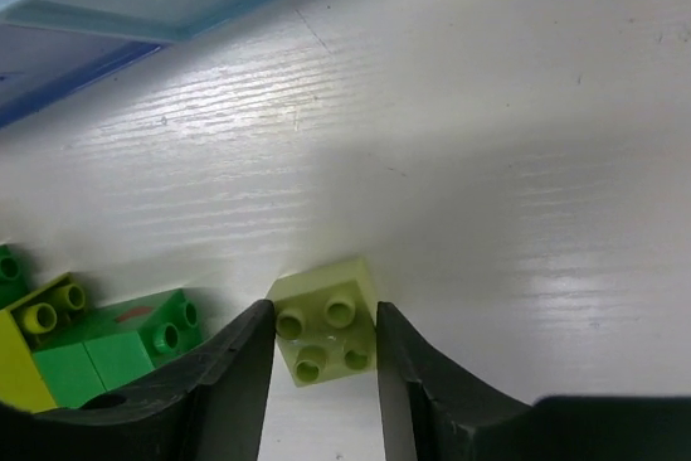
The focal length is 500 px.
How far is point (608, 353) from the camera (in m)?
0.164
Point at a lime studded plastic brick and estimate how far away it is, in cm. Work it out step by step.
Pixel: (325, 306)
Opposite edges: (314, 270), (340, 376)
Span in pixels = √((340 - 314)² + (376 - 270)²) = 109 px
Real span ≈ 3.4 cm
Depth = focal length × real span / span in pixels = 500 × 3.4 / 109 = 15.6 cm
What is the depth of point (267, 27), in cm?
14.2
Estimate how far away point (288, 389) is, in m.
0.182
